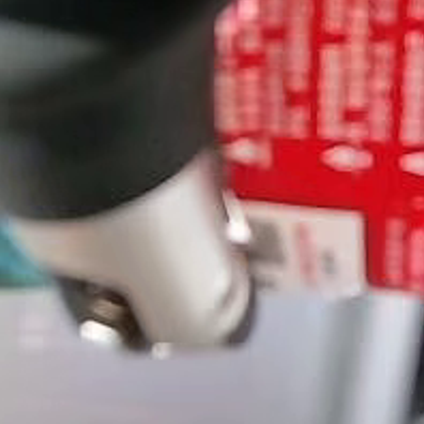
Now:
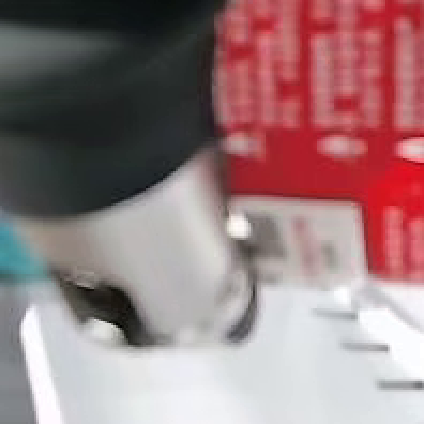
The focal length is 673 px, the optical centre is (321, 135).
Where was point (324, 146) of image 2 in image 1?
moved
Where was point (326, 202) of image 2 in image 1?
moved
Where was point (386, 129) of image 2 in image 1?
moved
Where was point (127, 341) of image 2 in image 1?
on the gripper
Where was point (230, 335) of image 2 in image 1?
on the gripper
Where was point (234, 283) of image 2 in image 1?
on the gripper
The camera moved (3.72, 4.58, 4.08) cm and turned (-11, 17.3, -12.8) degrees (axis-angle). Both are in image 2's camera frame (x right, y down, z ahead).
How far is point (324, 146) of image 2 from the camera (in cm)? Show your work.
Same point in image 1: it moved, so can't triangulate
Estimated depth ≈ 9.1 cm
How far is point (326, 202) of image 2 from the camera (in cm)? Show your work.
Same point in image 1: it moved, so can't triangulate
Estimated depth ≈ 9.6 cm
